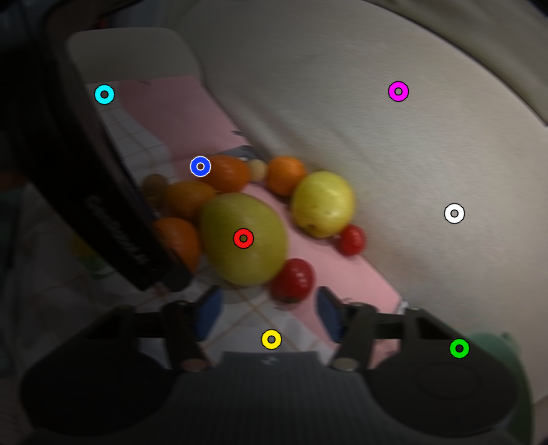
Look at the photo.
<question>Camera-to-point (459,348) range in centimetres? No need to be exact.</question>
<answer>That's 5 centimetres.</answer>
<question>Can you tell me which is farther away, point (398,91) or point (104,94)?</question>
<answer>Point (104,94) is deeper.</answer>
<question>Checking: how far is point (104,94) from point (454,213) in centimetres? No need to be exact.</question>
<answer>Roughly 48 centimetres in a straight line.</answer>
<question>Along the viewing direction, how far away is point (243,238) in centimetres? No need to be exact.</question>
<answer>18 centimetres.</answer>
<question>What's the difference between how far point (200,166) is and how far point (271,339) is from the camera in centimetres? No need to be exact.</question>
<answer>About 9 centimetres further away.</answer>
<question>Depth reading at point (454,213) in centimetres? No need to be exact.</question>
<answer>22 centimetres, roughly.</answer>
